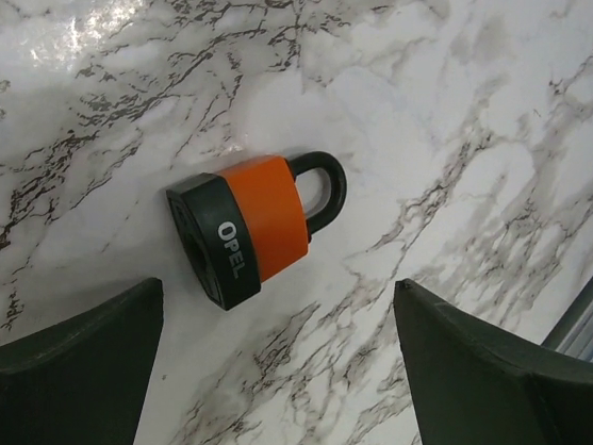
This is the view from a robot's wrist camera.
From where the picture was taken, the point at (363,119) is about 7.4 inches away.
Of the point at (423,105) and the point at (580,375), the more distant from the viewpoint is the point at (423,105).
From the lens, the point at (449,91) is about 8.4 inches away.
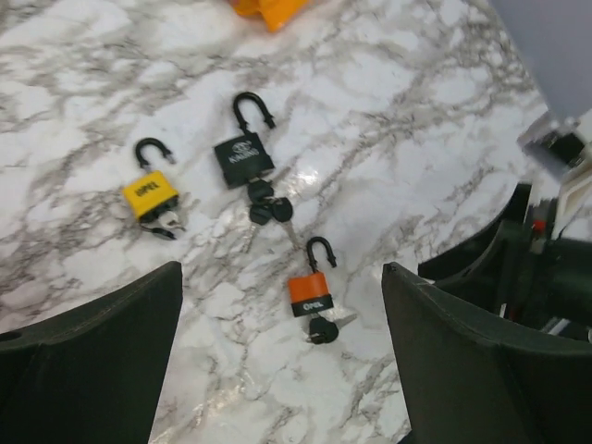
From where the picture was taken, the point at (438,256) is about 13.3 inches away.
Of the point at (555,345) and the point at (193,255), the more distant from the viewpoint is the point at (193,255).
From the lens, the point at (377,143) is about 18.5 inches away.
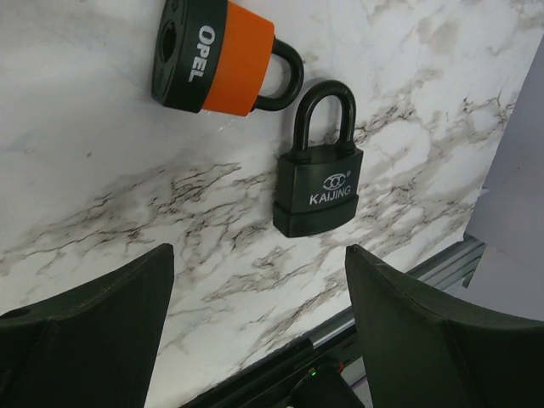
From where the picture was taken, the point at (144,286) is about 4.4 inches away.
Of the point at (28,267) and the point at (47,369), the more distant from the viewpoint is the point at (28,267).
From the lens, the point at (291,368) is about 13.6 inches away.
